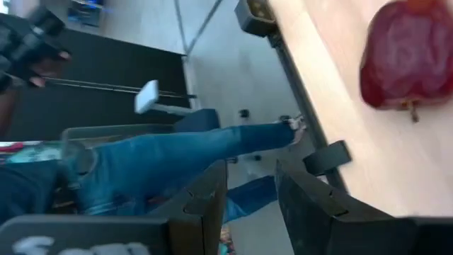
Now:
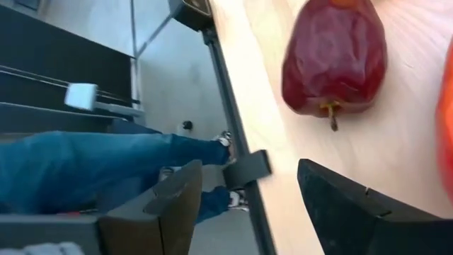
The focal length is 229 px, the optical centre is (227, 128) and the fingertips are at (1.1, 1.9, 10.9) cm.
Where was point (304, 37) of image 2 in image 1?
[382, 46]
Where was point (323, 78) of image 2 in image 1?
[404, 82]
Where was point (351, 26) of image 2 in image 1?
[429, 34]
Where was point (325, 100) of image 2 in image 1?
[406, 99]
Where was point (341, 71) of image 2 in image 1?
[421, 75]
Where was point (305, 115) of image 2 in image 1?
[384, 110]
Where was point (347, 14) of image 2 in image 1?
[423, 22]
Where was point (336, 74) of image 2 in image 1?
[416, 78]
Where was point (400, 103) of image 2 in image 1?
out of view
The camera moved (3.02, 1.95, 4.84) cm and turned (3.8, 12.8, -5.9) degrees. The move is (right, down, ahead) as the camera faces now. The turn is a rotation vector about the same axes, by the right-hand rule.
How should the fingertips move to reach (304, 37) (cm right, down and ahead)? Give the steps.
Same point in image 1: (382, 46)
Lens distortion: small
Corrected for the turn = (382, 46) rotated by (-3.8, -12.8, 5.9) degrees = (320, 83)
Parallax in y = 83 - 37 = 46 px
Pixels from centre = 83 - 128 = -45 px
Depth = (focal length * move down - pixels from centre * move ahead) / parallax = (229 * 1.95 - (-45) * 4.84) / 46 = (446.55 - (-217.8)) / 46 = 664.35 / 46 = 14.4 cm
Right of the camera = (x - centre x) * depth / focal length = (304 - 227) * 14.4 / 229 = 4.8 cm
Down from the camera = (y - centre y) * depth / focal length = (37 - 128) * 14.4 / 229 = -5.7 cm
Offset = (right, down, depth) - fingertips = (4.8, -5.7, 14.4) - (1.1, 1.9, 10.9) = (3.7, -7.6, 3.5) cm
Between the fingers? no
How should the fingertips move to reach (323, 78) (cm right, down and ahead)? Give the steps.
Same point in image 1: (404, 82)
Lens distortion: small
Corrected for the turn = (404, 82) rotated by (-3.8, -12.8, 5.9) degrees = (335, 116)
Parallax in y = 116 - 78 = 38 px
Pixels from centre = 116 - 128 = -12 px
Depth = (focal length * move down - pixels from centre * move ahead) / parallax = (229 * 1.95 - (-12) * 4.84) / 38 = (446.55 - (-58.08)) / 38 = 504.63 / 38 = 13.3 cm
Right of the camera = (x - centre x) * depth / focal length = (323 - 227) * 13.3 / 229 = 5.6 cm
Down from the camera = (y - centre y) * depth / focal length = (78 - 128) * 13.3 / 229 = -2.9 cm
Offset = (right, down, depth) - fingertips = (5.6, -2.9, 13.3) - (1.1, 1.9, 10.9) = (4.5, -4.8, 2.4) cm
Between the fingers? no
